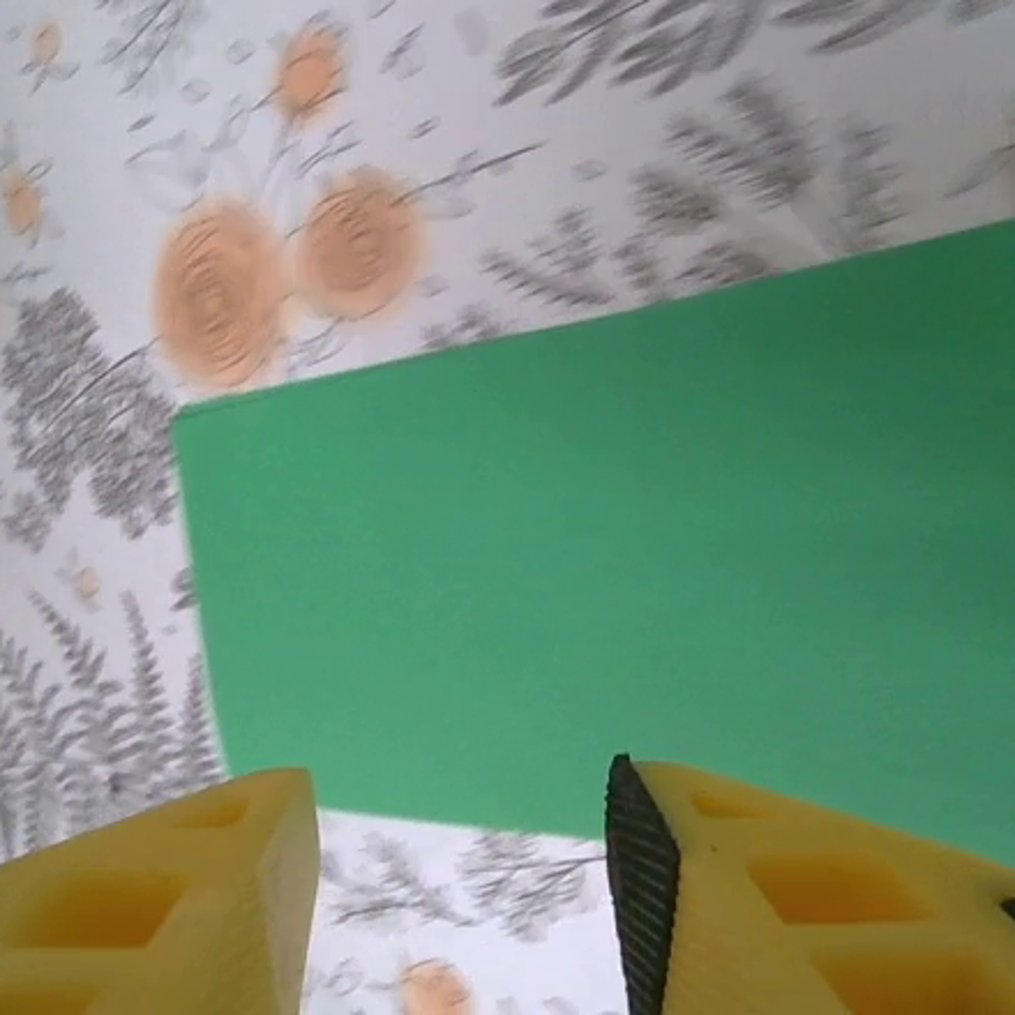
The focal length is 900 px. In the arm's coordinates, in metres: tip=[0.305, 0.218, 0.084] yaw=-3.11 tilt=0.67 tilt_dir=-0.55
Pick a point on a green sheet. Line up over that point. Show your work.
Green sheet: pixel (831, 531)
Going straight down, the gripper lands at: (699, 633)
Error right in the picture ≈ 0.022 m
Error up in the picture ≈ 0.019 m
Picture right, in the arm's axes = (cos(yaw), sin(yaw)) = (cos(-3.11), sin(-3.11)) = (-1.000, -0.032)
Picture up, in the arm's axes = (-sin(yaw), cos(yaw)) = (0.032, -1.000)
Move = error right * picture right + error up * picture up = 0.022 * (-1.000, -0.032) + 0.019 * (0.032, -1.000) = (-0.021, -0.020) m
New position = tip + move = (0.305, 0.218) + (-0.021, -0.020) = (0.284, 0.198) m
Distance to move = sqrt((-0.021)^2 + (-0.020)^2) = 0.029 m
Lined up before the move (within 0.02 m)? 0.029 >= 0.02, so no
